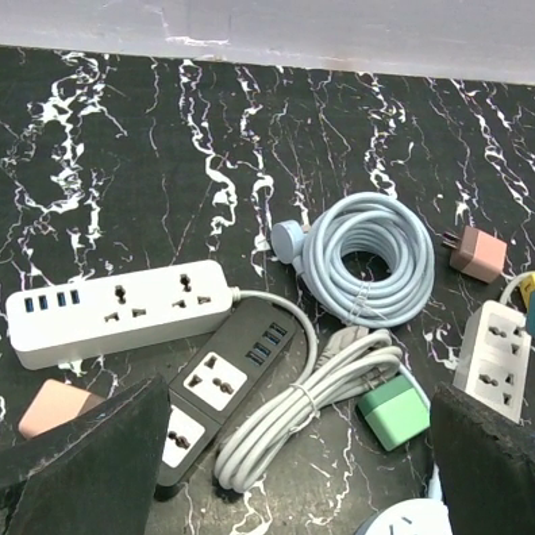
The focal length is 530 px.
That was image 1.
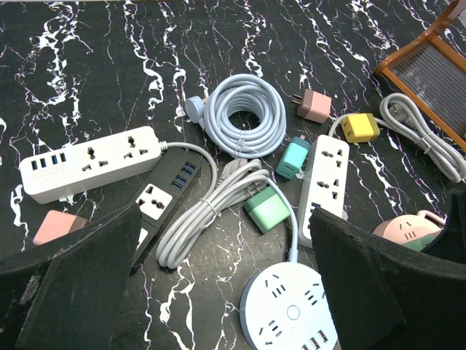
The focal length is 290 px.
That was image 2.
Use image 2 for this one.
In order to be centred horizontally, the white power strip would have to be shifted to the right.
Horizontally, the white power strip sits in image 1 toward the left.
